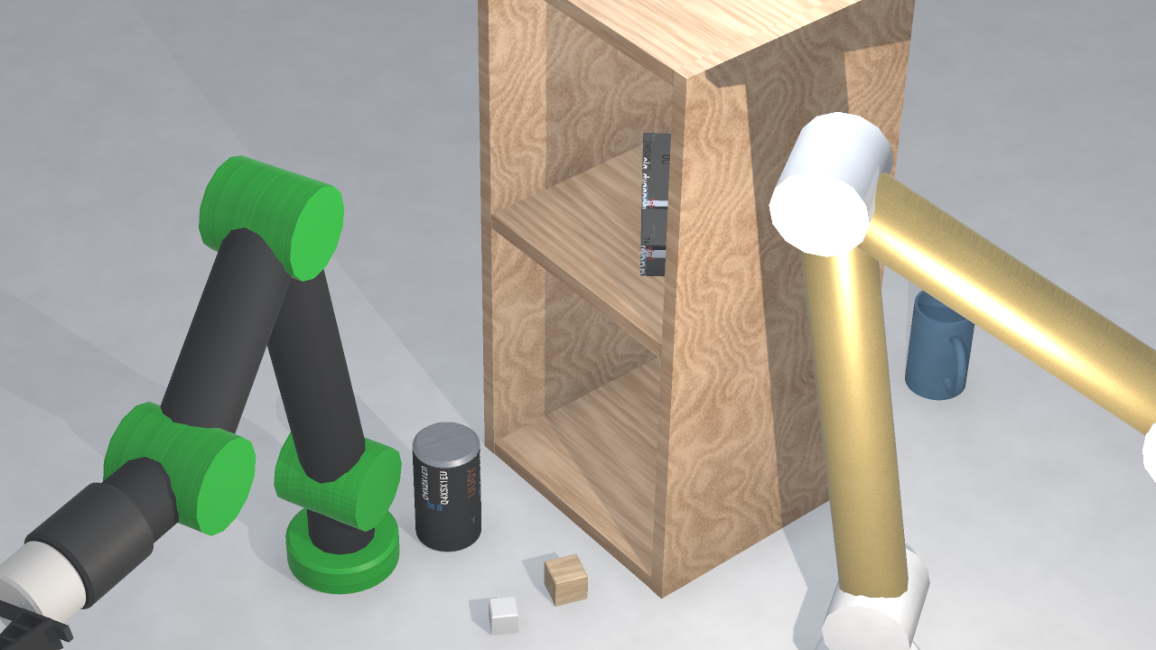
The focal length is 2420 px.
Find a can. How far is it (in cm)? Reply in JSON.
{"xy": [447, 487], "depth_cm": 235.4}
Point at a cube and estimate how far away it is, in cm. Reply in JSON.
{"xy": [503, 616], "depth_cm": 231.3}
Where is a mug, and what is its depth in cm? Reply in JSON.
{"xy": [937, 349], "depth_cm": 256.1}
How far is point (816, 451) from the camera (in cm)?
241.6
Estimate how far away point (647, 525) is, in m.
2.424
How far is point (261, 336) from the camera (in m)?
2.012
